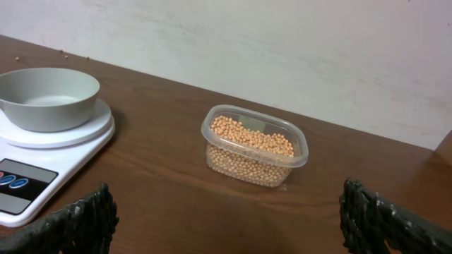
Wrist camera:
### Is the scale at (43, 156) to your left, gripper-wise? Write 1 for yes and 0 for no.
1

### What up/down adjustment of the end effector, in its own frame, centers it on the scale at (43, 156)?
3.0 inches down

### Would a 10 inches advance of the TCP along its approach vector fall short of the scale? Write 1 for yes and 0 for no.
0

